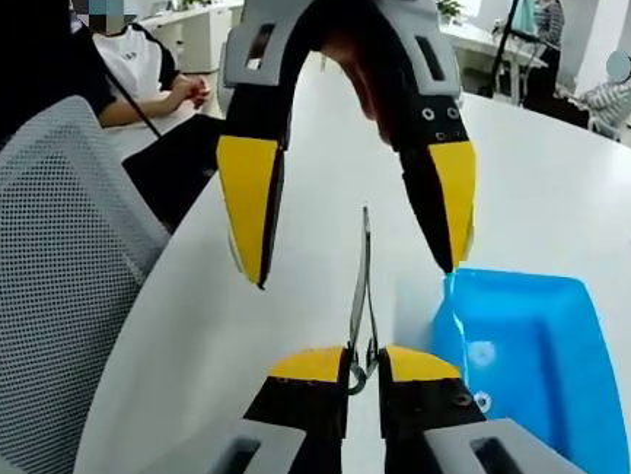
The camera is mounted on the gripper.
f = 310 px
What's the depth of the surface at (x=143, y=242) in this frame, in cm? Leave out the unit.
25.1
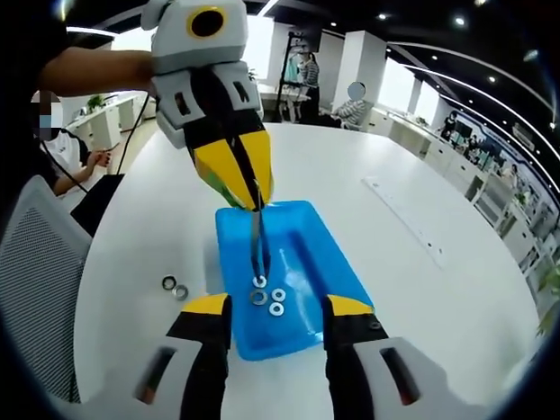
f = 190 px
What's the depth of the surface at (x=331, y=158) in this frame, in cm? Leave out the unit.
51.4
